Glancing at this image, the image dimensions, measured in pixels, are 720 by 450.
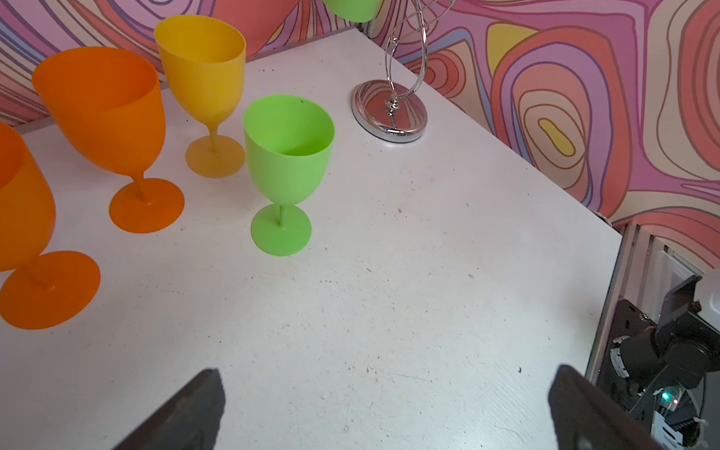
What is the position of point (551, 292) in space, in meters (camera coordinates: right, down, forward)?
(0.291, 0.094, 0.495)

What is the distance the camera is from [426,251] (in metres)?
0.48

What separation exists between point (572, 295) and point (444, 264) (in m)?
0.21

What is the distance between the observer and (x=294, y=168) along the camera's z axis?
30.1 centimetres

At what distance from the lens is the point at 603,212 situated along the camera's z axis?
0.67 metres

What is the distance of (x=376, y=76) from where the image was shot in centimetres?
68.1

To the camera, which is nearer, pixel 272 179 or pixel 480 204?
pixel 272 179

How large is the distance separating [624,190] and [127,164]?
787 mm

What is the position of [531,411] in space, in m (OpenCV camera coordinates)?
(0.203, 0.204, 0.397)

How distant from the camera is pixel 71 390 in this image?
12.56 inches

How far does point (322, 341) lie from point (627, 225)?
24.84 inches

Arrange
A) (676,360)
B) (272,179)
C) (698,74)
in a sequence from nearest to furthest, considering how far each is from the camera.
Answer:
1. (272,179)
2. (676,360)
3. (698,74)

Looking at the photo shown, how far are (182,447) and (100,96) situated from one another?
1.171 ft

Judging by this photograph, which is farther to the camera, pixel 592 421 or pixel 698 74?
pixel 698 74

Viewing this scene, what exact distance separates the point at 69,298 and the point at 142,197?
11.8 centimetres

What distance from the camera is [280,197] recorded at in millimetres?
337

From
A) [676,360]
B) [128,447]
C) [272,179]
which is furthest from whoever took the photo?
[676,360]

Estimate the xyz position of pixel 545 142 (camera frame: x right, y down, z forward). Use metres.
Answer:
(0.392, -0.164, 0.667)

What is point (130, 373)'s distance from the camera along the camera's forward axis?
13.15 inches

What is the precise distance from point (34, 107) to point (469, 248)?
24.43 inches

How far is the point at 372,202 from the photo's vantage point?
506mm

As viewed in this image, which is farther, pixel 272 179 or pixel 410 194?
pixel 410 194

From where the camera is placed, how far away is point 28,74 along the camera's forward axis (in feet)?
1.42
